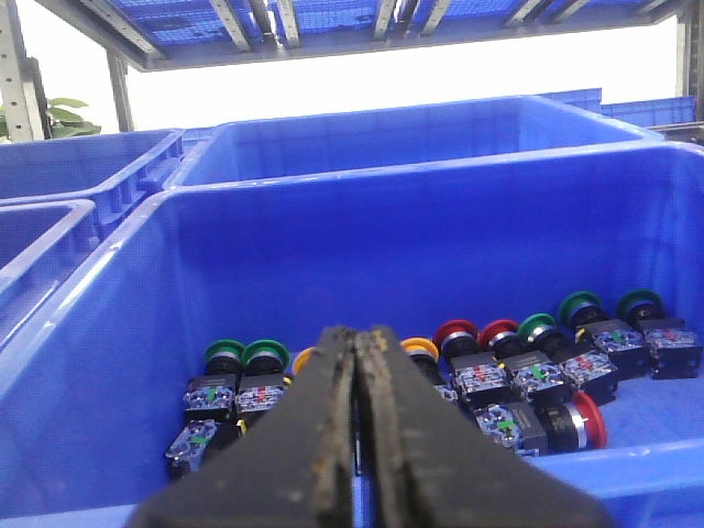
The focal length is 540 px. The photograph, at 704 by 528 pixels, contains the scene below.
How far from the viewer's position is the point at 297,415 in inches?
3.06

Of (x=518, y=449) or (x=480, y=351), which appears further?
(x=480, y=351)

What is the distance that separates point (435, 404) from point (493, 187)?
0.373 meters

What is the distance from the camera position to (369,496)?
92 mm

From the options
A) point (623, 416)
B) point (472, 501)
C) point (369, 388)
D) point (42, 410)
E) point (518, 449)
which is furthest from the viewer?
point (623, 416)

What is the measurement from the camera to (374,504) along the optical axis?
81 millimetres

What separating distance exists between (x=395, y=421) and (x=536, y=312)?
1.428 feet

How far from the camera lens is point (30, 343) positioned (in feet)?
0.755

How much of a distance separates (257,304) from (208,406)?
0.101m

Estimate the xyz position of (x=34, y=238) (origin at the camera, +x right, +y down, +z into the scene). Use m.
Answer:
(-0.246, -0.001, 0.421)

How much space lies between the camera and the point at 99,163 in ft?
2.331

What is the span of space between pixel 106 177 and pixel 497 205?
1.726 feet

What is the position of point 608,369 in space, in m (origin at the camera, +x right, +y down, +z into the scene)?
(0.184, 0.093, 0.390)

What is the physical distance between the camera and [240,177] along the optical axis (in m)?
0.728

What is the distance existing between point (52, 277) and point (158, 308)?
6.7cm

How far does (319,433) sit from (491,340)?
1.262ft

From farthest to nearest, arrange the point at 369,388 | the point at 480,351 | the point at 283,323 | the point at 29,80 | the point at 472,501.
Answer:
1. the point at 29,80
2. the point at 283,323
3. the point at 480,351
4. the point at 369,388
5. the point at 472,501

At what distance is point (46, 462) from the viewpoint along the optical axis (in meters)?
0.221

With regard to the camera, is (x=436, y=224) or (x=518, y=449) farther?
(x=436, y=224)

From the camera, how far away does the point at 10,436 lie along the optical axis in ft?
0.658

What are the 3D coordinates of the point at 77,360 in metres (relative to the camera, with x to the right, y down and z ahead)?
(-0.130, 0.057, 0.257)

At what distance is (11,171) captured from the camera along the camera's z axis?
0.702 meters

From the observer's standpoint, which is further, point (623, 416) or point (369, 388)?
point (623, 416)
